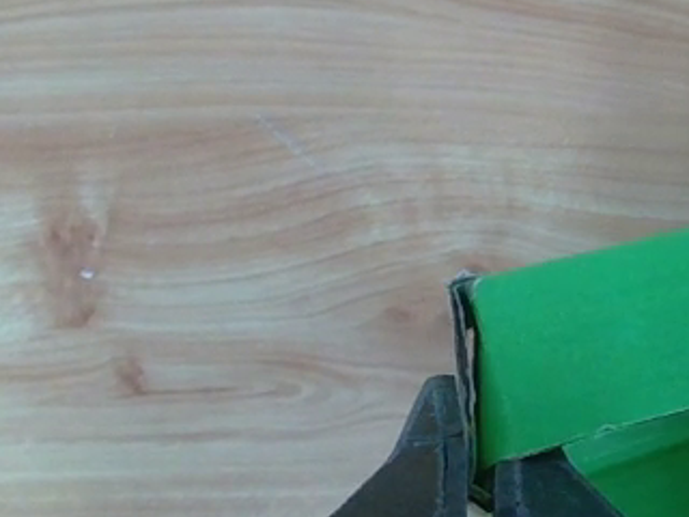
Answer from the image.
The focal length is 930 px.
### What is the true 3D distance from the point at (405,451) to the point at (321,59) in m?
~0.133 metres

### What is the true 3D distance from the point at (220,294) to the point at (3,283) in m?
~0.051 metres

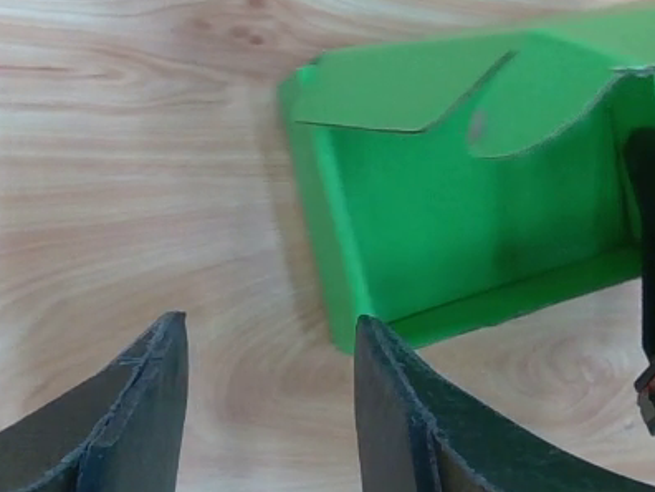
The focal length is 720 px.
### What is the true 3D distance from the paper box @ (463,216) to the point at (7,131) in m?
~0.139 metres

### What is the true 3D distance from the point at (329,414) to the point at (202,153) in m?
~0.086 metres

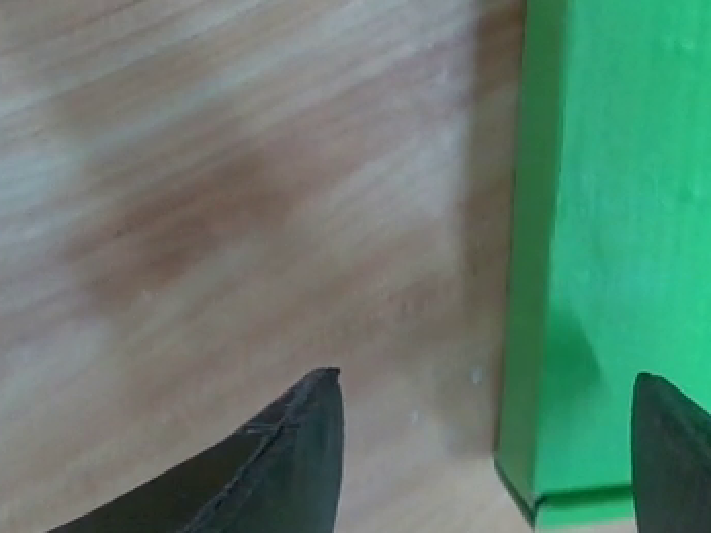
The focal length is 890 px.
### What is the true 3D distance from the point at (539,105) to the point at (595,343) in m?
~0.043 metres

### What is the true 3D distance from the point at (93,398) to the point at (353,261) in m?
~0.052 metres

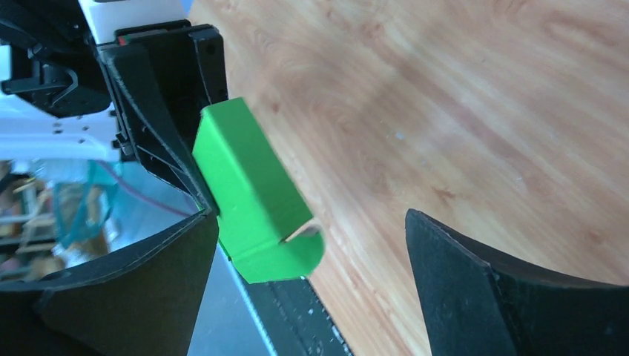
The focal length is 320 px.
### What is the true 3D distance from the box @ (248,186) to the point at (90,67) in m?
~0.212 metres

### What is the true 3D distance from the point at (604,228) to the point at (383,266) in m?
~0.186 metres

